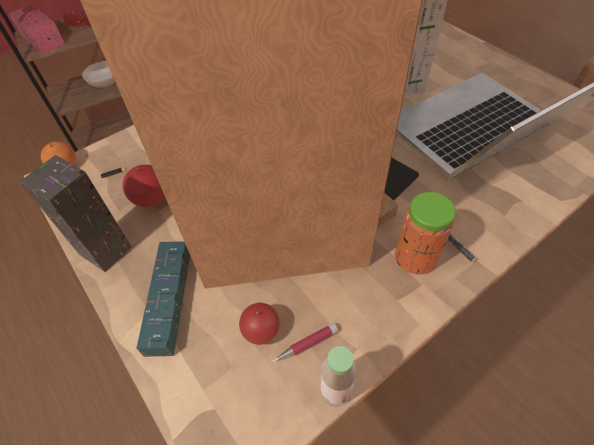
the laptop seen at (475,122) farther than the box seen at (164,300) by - 25.4 centimeters
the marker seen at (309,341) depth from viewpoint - 63.4 centimeters
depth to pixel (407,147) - 89.3 centimeters
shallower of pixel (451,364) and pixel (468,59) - pixel (468,59)
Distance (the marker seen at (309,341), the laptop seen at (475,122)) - 60.0 centimeters
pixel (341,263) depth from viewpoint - 70.4 centimeters
